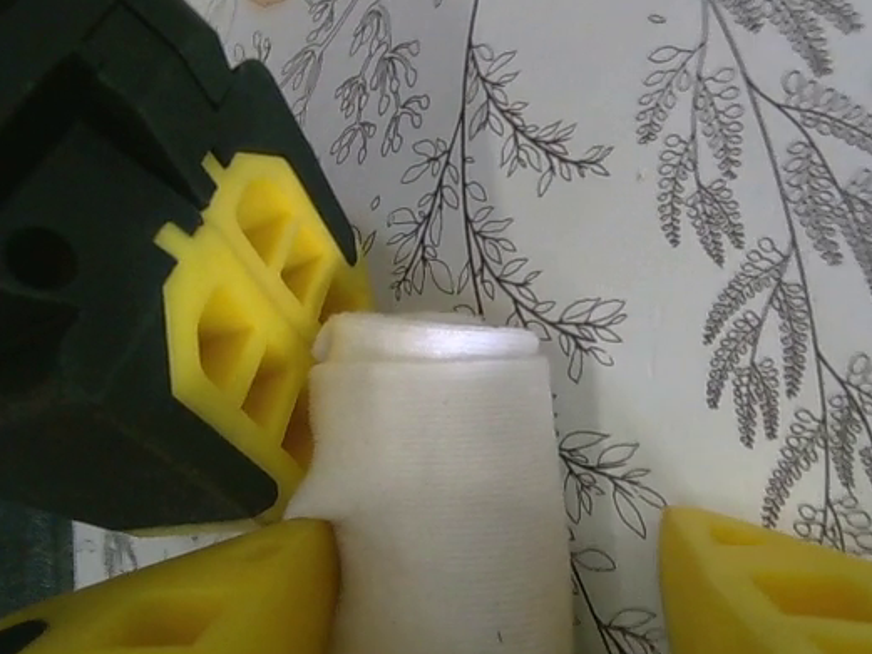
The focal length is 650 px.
Question: Give the straight-line distance between the white sock near (441, 507) and the tool tip. Roughly is fine.
Answer: 0.01 metres

